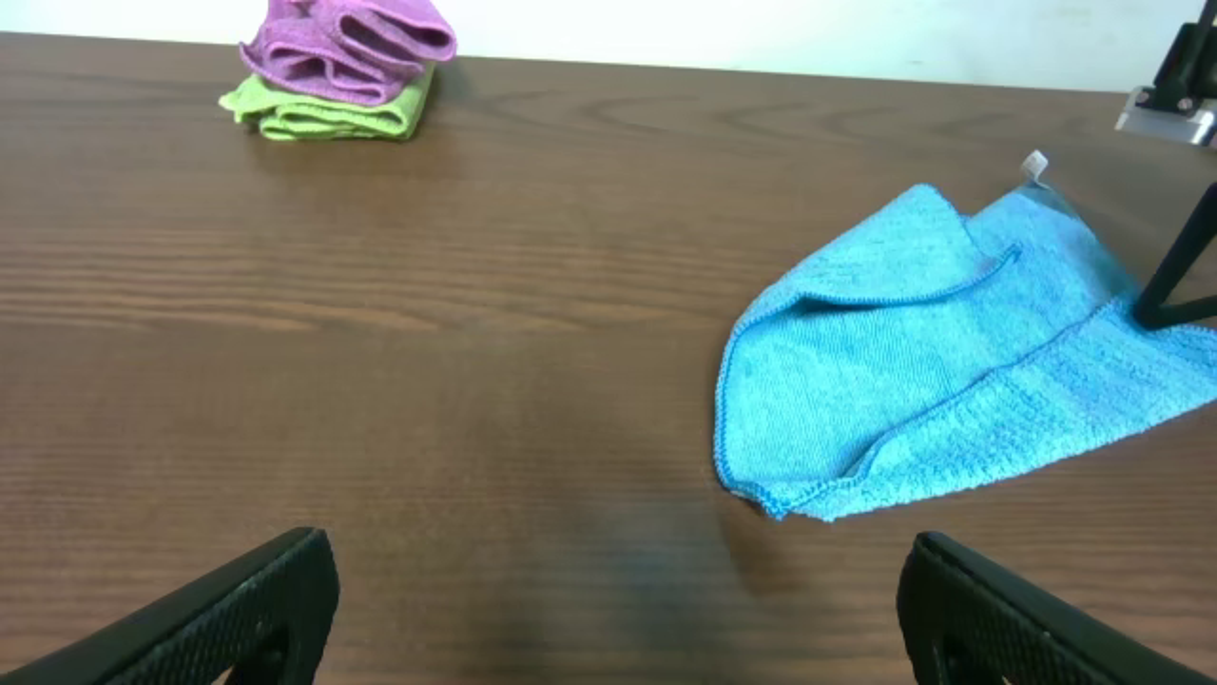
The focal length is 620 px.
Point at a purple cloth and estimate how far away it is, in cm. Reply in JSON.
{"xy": [394, 31], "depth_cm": 40.9}
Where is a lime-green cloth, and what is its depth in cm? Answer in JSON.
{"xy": [293, 117], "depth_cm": 41.8}
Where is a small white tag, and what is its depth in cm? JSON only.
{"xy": [1037, 162], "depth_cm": 49.7}
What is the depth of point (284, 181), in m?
0.39
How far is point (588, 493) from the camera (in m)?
0.26
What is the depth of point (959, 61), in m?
0.62
